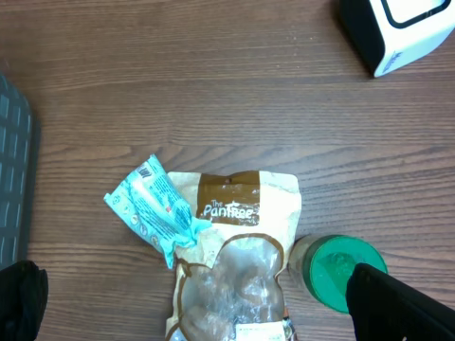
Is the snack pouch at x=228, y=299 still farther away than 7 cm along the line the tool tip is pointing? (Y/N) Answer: Y
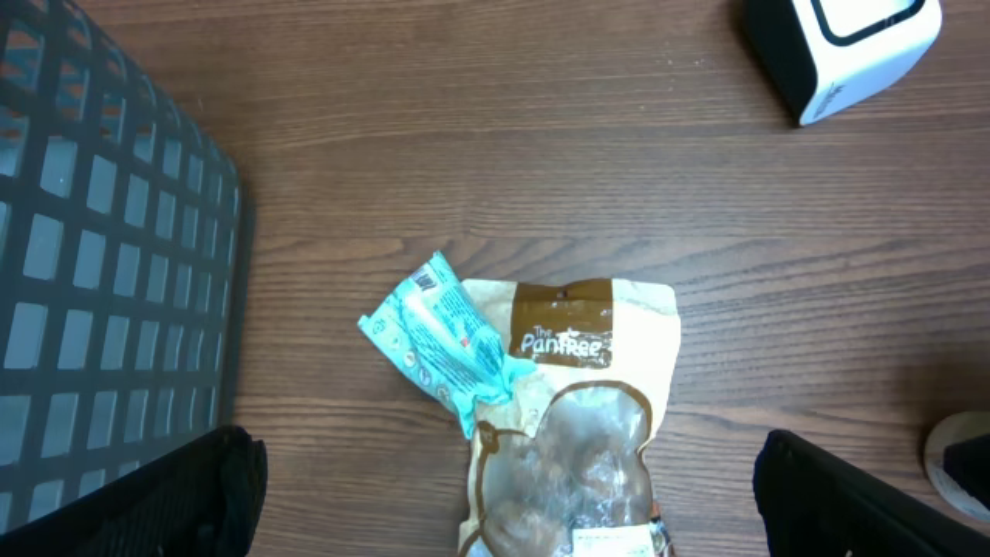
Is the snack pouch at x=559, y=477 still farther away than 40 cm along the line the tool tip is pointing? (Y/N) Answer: N
